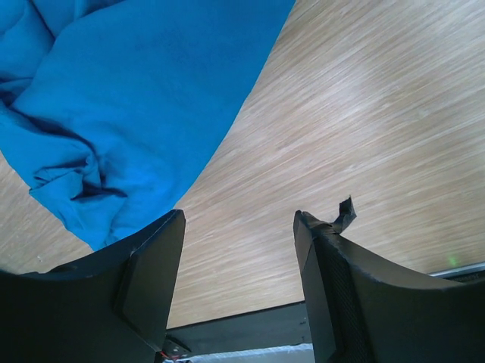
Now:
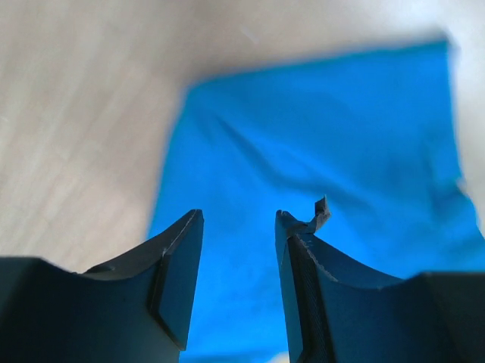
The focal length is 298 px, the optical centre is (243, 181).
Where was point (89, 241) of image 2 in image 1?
out of view
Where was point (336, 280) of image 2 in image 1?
on the gripper
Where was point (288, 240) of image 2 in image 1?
on the gripper
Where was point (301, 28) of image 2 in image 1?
out of view
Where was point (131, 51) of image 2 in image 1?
out of view
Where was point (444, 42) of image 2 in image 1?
out of view
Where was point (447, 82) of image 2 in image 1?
out of view
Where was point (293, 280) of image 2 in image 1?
on the gripper
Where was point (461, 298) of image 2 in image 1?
on the gripper
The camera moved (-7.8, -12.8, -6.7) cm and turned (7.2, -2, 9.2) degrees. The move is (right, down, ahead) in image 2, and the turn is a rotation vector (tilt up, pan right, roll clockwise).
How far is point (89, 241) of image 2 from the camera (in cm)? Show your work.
In image 1: out of view, so can't triangulate
Depth ≈ 31.7 cm
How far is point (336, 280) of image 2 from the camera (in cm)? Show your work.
In image 1: it moves with the camera, so can't triangulate
Depth ≈ 6.4 cm
